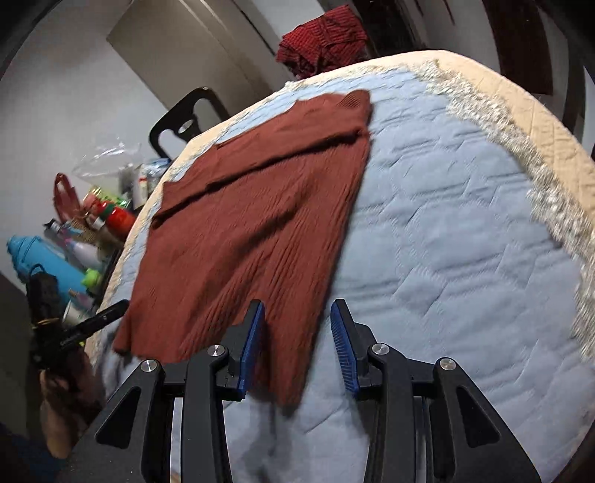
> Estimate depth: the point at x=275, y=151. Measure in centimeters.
Estimated at 26.0 cm.
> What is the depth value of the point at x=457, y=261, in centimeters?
About 10.4 cm from the camera.
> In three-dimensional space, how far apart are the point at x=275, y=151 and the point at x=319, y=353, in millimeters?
I'd say 230 mm.
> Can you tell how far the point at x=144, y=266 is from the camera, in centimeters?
It's about 28.3 cm away.
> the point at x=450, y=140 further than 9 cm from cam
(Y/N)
Y
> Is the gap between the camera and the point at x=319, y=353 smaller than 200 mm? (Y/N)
Y
